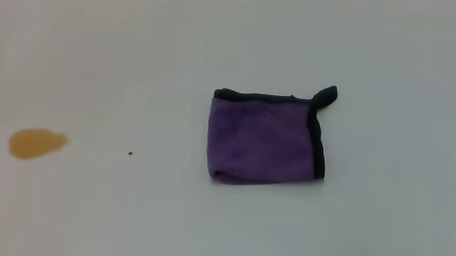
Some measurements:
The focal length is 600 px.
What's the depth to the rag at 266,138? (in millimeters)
The depth is 589 millimeters.

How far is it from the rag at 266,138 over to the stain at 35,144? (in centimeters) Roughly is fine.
23 centimeters or so.

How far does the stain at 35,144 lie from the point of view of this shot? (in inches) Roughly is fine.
That's 23 inches.

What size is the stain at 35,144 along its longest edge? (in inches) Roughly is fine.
Maybe 2 inches.

